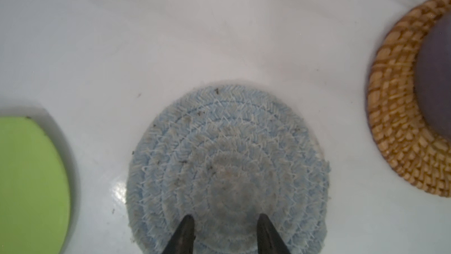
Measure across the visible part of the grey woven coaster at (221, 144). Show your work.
Physical size ≈ 10.9 cm
Edges: (126, 187), (329, 187)
Size in pixels = 329 − 126 = 203 px
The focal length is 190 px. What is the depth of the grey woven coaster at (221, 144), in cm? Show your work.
Distance from the camera = focal length × physical size / size in pixels = 190 × 10.9 / 203 = 10.2 cm
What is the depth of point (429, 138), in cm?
10.6
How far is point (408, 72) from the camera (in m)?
0.103
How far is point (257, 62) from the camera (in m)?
0.102
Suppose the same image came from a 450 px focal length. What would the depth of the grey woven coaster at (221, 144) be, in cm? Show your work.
Distance from the camera = focal length × physical size / size in pixels = 450 × 10.9 / 203 = 24.2 cm
